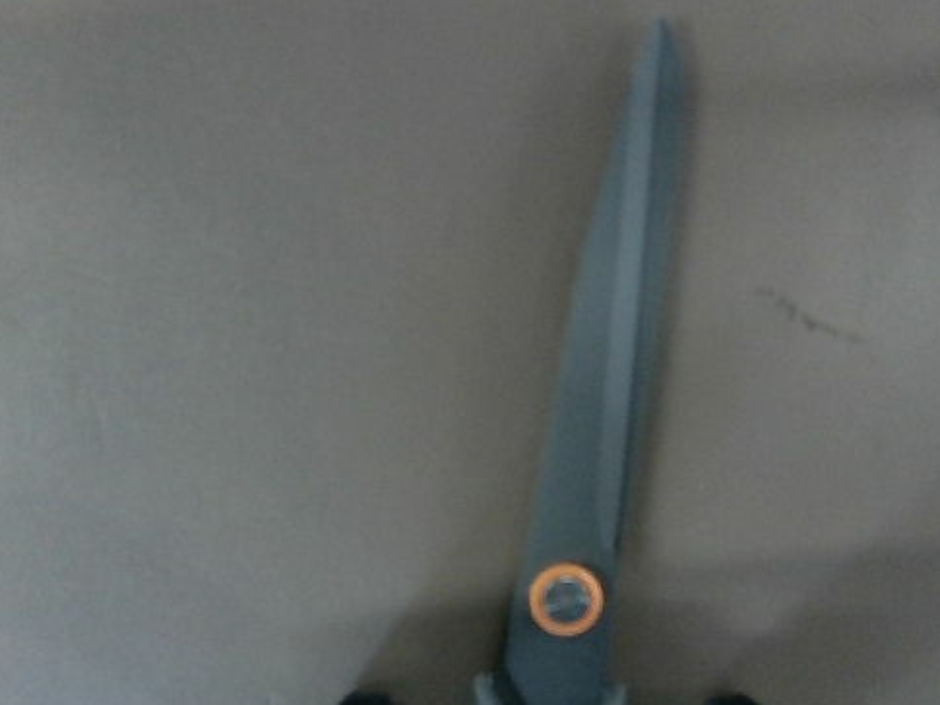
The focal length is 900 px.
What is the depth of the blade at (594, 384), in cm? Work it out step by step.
Physical size ≈ 1.3 cm
Edge pixels: (558, 379), (642, 391)
Size in the image = √((642 - 558)² + (391 - 379)²) = 85 px
Depth = focal length · physical size / size in the image = 900 · 1.3 / 85 = 13.8 cm
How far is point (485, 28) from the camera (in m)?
0.13
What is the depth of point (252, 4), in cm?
12.7
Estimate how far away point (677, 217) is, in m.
0.13
